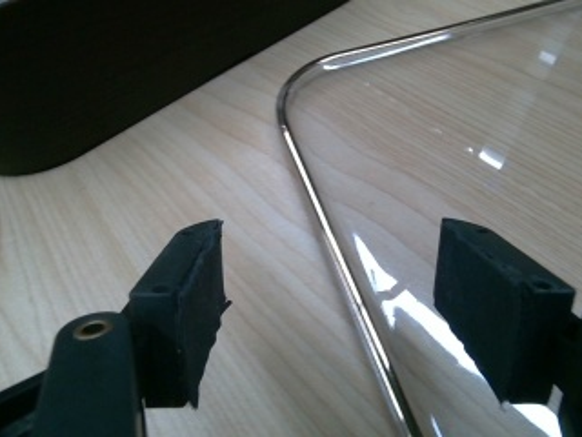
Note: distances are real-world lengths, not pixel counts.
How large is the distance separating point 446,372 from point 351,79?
0.14m

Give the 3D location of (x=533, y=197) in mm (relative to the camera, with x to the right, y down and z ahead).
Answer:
(90, -8, 144)

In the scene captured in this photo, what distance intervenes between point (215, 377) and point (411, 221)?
0.279 feet

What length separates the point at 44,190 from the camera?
0.17m

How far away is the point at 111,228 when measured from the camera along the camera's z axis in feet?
0.51

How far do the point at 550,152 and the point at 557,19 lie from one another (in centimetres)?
10.0

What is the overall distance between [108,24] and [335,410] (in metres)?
0.16

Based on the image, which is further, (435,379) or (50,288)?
(50,288)

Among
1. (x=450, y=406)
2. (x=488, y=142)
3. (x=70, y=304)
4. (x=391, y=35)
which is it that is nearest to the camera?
(x=450, y=406)

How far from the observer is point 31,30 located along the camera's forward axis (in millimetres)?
137

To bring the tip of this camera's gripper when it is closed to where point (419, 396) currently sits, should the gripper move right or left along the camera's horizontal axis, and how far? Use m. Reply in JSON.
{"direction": "right", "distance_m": 0.026}

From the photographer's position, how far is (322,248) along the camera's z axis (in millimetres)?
141

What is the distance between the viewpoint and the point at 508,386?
0.230 feet

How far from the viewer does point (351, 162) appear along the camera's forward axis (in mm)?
161

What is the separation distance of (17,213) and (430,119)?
17.8cm

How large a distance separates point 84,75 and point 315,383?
0.14 metres

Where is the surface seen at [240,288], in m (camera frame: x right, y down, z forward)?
(-0.017, 0.024, 0.135)

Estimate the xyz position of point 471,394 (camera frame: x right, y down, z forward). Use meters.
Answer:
(0.051, 0.049, 0.110)

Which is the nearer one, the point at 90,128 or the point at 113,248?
the point at 113,248

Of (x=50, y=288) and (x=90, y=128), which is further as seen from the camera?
(x=90, y=128)

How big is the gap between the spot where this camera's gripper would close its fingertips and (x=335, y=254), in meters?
0.03

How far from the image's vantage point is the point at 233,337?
12.5 centimetres

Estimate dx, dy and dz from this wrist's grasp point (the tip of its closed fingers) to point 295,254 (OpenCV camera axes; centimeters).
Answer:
(-0.9, 0.6, 2.8)

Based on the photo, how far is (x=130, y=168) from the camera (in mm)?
171

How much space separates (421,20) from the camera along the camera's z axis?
21.6 centimetres

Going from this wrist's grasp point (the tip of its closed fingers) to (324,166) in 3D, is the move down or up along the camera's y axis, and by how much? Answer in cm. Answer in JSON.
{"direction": "up", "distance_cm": 2.8}

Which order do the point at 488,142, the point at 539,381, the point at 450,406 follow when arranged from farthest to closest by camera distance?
the point at 488,142 → the point at 450,406 → the point at 539,381
